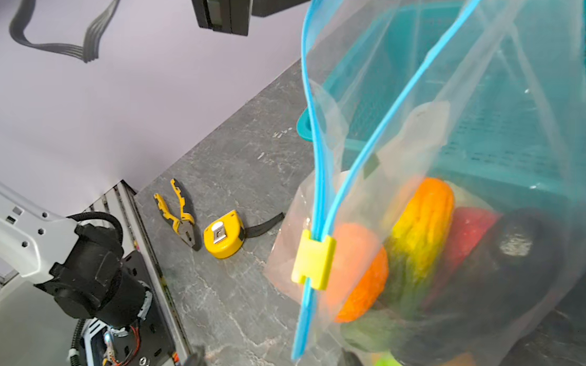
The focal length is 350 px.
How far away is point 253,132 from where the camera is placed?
0.654 m

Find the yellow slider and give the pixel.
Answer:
(313, 261)

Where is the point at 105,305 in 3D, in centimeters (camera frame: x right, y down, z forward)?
(-23.3, 14.2, 43.1)

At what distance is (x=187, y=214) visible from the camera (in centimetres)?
55.8

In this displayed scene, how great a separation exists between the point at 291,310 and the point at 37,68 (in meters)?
0.553

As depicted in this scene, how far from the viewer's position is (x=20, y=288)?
0.626m

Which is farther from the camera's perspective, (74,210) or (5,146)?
(74,210)

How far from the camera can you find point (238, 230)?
48.8 centimetres

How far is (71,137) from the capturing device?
0.636 m

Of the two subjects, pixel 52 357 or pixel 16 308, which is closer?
pixel 52 357

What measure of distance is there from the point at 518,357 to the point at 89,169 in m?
0.716

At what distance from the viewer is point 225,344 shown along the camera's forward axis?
1.359ft

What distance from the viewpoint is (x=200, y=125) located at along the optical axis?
76.1 centimetres

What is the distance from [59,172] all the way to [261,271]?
0.470m

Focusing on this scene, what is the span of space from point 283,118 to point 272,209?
0.642ft

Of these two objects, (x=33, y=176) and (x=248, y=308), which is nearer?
(x=248, y=308)

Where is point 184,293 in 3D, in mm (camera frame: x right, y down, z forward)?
(-150, 142, 482)

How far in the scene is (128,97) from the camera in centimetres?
65.8

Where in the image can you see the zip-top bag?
[526, 112]
